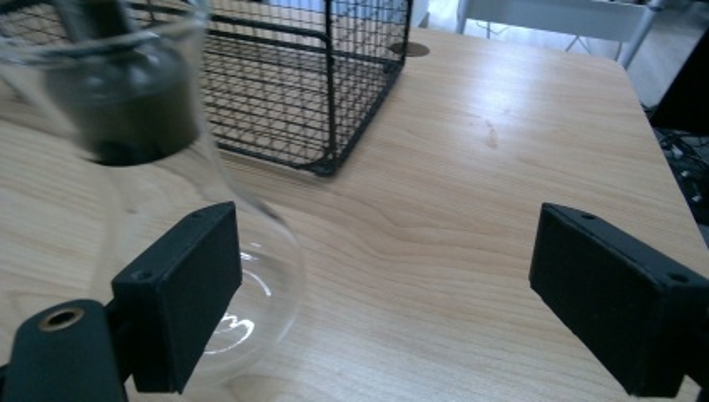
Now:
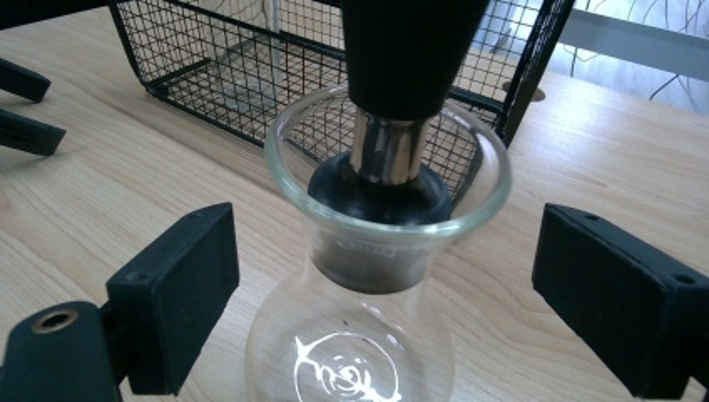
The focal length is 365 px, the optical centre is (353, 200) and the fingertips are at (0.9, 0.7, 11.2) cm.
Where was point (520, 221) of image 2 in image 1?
[399, 156]
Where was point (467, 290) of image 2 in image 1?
[343, 219]
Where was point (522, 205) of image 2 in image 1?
[401, 142]
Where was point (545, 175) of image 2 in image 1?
[425, 115]
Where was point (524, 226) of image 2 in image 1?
[402, 160]
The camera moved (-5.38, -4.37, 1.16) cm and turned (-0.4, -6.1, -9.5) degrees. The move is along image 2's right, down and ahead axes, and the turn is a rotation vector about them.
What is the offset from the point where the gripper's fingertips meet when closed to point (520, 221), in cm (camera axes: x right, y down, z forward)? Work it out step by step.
Match in image 1: (399, 156)
Lens distortion: small
Corrected for the turn = (399, 156) rotated by (0.4, 6.1, 9.5) degrees = (446, 164)
Shift in x = 446 - 520 = -74 px
Pixels from centre = 446 - 353 = 93 px
Depth = (focal length * move right - pixels from centre * move ahead) / shift = (365 * (-5.38) - 93 * 1.16) / (-74) = (-1963.7 - 107.88) / (-74) = -2071.58 / (-74) = 28.0 cm
Right of the camera = (x - centre x) * depth / focal length = (520 - 353) * 28.0 / 365 = 12.8 cm
Down from the camera = (y - centre y) * depth / focal length = (221 - 200) * 28.0 / 365 = 1.6 cm
From the fingertips = (right, down, depth) - fingertips = (12.8, 1.6, 28.0) - (0.9, 0.7, 11.2) = (11.9, 0.9, 16.8) cm
If I closed now, would that point be between the fingertips? no
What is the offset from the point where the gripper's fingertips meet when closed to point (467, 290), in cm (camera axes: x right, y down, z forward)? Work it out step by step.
Match in image 1: (343, 219)
Lens distortion: small
Corrected for the turn = (343, 219) rotated by (0.4, 6.1, 9.5) degrees = (379, 218)
Shift in x = 379 - 467 = -88 px
Pixels from centre = 379 - 353 = 26 px
Depth = (focal length * move right - pixels from centre * move ahead) / shift = (365 * (-5.38) - 26 * 1.16) / (-88) = (-1963.7 - 30.16) / (-88) = -1993.86 / (-88) = 22.7 cm
Right of the camera = (x - centre x) * depth / focal length = (467 - 353) * 22.7 / 365 = 7.1 cm
Down from the camera = (y - centre y) * depth / focal length = (290 - 200) * 22.7 / 365 = 5.6 cm
From the fingertips = (right, down, depth) - fingertips = (7.1, 5.6, 22.7) - (0.9, 0.7, 11.2) = (6.2, 4.9, 11.5) cm
If I closed now, would that point be between the fingertips? no
